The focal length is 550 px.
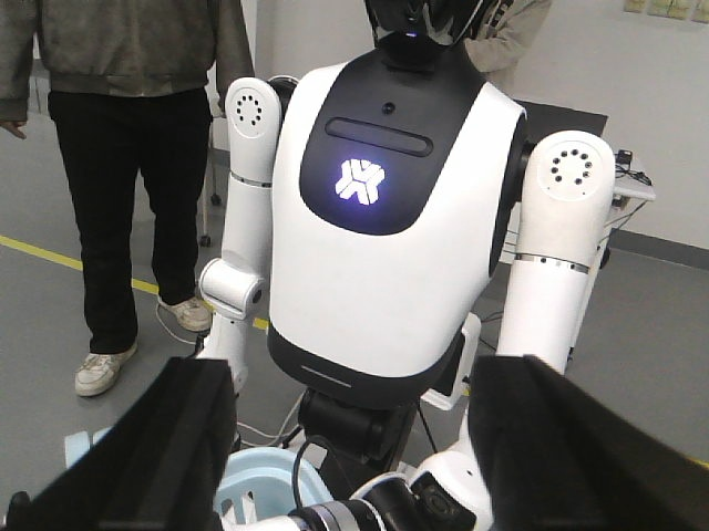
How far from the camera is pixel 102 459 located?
0.290 ft

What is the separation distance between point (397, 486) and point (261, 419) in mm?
1470

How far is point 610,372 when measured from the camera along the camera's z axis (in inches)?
88.37

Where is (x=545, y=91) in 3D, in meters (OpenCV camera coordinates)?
(1.116, -0.905, 3.177)

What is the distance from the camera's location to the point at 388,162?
624mm

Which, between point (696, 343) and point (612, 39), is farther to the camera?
point (612, 39)

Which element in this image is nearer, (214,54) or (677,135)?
(214,54)

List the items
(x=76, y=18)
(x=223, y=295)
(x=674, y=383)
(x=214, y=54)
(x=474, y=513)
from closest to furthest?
(x=474, y=513), (x=223, y=295), (x=76, y=18), (x=214, y=54), (x=674, y=383)

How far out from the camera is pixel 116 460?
0.290 ft

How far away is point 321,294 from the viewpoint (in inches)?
27.14

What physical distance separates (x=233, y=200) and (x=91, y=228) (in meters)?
1.058

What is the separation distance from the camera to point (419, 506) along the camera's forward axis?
0.412 meters

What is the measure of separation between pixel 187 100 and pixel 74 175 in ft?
1.291

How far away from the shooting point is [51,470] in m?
1.538

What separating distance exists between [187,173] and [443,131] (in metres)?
1.374

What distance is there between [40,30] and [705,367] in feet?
8.867

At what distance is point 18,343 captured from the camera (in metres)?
2.001

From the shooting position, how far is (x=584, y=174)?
0.612 metres

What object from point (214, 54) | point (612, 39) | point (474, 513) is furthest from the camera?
point (612, 39)

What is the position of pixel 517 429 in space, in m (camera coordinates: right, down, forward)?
(0.029, 0.032, 0.097)

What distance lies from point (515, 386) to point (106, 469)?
0.074 meters

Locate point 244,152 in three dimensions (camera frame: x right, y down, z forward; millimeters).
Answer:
(-156, -138, 790)
